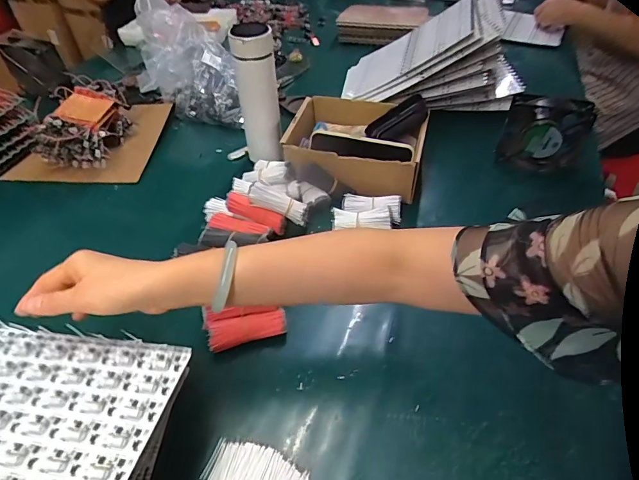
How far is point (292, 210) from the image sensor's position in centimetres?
59.1

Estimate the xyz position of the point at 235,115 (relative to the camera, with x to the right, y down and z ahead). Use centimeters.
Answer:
(-16.6, -24.6, 80.5)

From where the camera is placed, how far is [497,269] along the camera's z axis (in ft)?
1.010

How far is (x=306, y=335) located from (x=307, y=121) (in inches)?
16.57

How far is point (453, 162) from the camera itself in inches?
28.77

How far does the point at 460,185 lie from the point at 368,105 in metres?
0.216

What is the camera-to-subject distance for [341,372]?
46.3 cm

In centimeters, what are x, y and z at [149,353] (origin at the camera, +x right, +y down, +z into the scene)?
(-15.3, 10.2, 36.5)

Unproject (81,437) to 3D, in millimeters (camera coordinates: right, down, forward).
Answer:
(-179, 148, 305)

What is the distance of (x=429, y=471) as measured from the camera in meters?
0.390

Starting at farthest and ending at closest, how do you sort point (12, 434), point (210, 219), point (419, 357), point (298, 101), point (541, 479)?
point (298, 101)
point (210, 219)
point (419, 357)
point (541, 479)
point (12, 434)

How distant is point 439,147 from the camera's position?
29.44 inches

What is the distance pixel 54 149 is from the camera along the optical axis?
0.690 metres

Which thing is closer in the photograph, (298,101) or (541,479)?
(541,479)

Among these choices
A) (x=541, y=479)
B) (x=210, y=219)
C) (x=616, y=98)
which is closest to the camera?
(x=541, y=479)

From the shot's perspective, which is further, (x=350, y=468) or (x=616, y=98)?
(x=616, y=98)

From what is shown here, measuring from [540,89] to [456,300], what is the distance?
87.4 centimetres

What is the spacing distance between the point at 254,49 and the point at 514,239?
458 mm

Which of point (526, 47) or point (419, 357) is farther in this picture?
point (526, 47)

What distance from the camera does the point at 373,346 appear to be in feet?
1.592

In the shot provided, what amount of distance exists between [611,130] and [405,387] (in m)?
0.934

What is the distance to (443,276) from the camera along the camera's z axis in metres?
0.365

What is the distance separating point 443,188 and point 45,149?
69.3 cm
